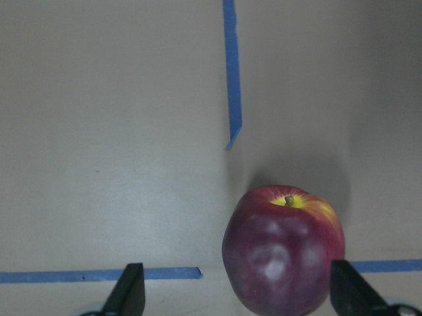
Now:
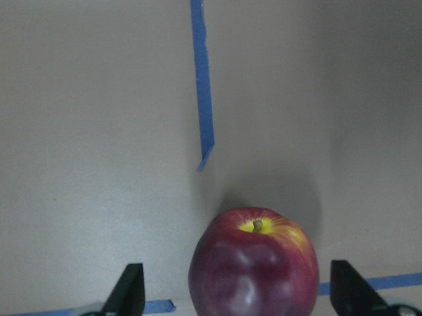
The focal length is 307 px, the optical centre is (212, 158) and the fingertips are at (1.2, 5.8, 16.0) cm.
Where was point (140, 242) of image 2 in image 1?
[172, 213]
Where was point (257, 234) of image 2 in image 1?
[289, 207]
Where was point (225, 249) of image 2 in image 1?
[260, 221]
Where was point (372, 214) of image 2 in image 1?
[398, 198]
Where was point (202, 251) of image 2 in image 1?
[237, 222]
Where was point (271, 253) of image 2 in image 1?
[303, 225]
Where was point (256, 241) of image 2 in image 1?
[289, 214]
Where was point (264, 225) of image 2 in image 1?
[295, 200]
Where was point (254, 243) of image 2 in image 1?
[288, 216]
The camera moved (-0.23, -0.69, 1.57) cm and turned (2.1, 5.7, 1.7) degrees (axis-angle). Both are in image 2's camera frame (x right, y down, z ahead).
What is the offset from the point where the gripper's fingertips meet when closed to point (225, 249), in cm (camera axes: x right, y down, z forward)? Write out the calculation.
In image 1: (260, 221)
Lens distortion: small
Without the rotation = (260, 221) rotated by (-2.1, -5.7, -1.7) degrees = (231, 231)
Shift in y = 231 − 249 = -18 px
Pixels from centre = 231 − 158 = 73 px
Depth = (focal length × move down − pixels from centre × move ahead) ÷ shift = (307 × (-0.69) − 73 × 1.57) ÷ (-18) = (-211.83 − 114.61) ÷ (-18) = -326.44 ÷ (-18) = 18.1 cm
Right of the camera = (x − centre x) × depth ÷ focal length = (225 − 212) × 18.1 ÷ 307 = 0.8 cm
Down from the camera = (y − centre y) × depth ÷ focal length = (249 − 158) × 18.1 ÷ 307 = 5.4 cm
Offset = (right, down, depth) − fingertips = (0.8, 5.4, 18.1) − (1.2, 5.8, 16.0) = (-0.4, -0.4, 2.1) cm
Between the fingers? no
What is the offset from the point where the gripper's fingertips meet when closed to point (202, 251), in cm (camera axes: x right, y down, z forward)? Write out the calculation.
In image 1: (237, 222)
Lens distortion: small
Without the rotation = (237, 222) rotated by (-2.1, -5.7, -1.7) degrees = (209, 233)
Shift in y = 233 − 251 = -18 px
Pixels from centre = 233 − 158 = 75 px
Depth = (focal length × move down − pixels from centre × move ahead) ÷ shift = (307 × (-0.69) − 75 × 1.57) ÷ (-18) = (-211.83 − 117.75) ÷ (-18) = -329.58 ÷ (-18) = 18.3 cm
Right of the camera = (x − centre x) × depth ÷ focal length = (202 − 212) × 18.3 ÷ 307 = -0.6 cm
Down from the camera = (y − centre y) × depth ÷ focal length = (251 − 158) × 18.3 ÷ 307 = 5.5 cm
Offset = (right, down, depth) − fingertips = (-0.6, 5.5, 18.3) − (1.2, 5.8, 16.0) = (-1.8, -0.3, 2.3) cm
Between the fingers? no
